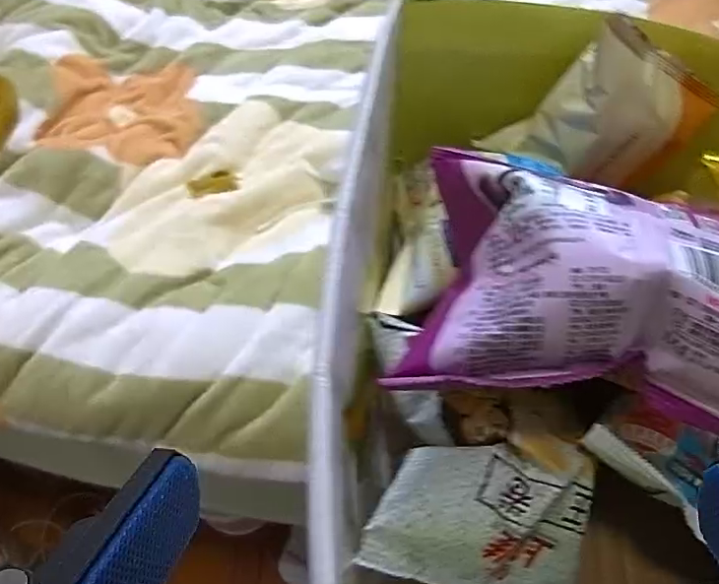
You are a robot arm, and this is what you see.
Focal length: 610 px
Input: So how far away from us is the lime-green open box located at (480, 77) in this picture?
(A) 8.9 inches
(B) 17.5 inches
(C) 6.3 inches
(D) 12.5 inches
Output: (D) 12.5 inches
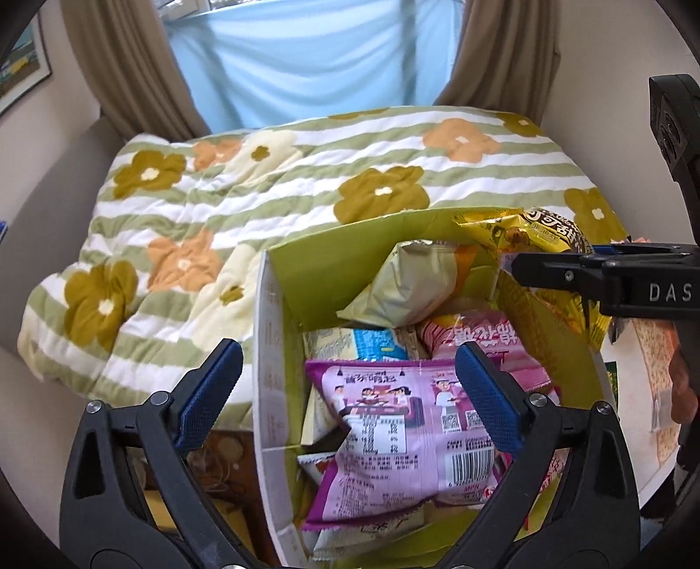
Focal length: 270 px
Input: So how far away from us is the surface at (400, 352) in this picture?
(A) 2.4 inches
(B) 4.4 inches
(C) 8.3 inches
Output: (C) 8.3 inches
